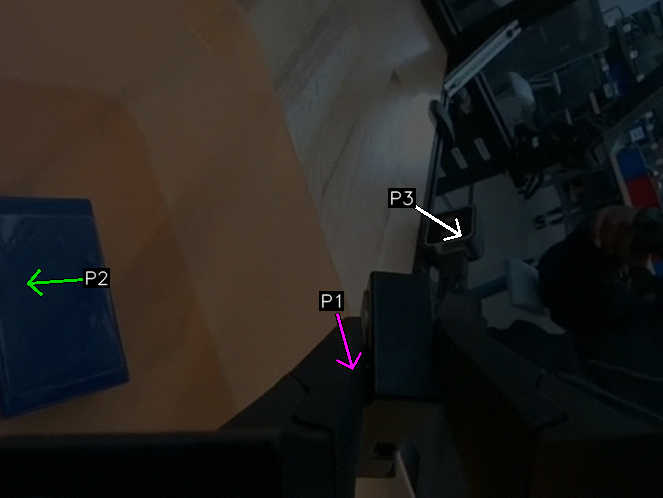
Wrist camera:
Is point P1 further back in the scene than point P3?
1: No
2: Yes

1

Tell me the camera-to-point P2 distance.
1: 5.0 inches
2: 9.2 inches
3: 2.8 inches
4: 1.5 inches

1

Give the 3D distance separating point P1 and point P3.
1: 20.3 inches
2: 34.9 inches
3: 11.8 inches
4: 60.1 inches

3

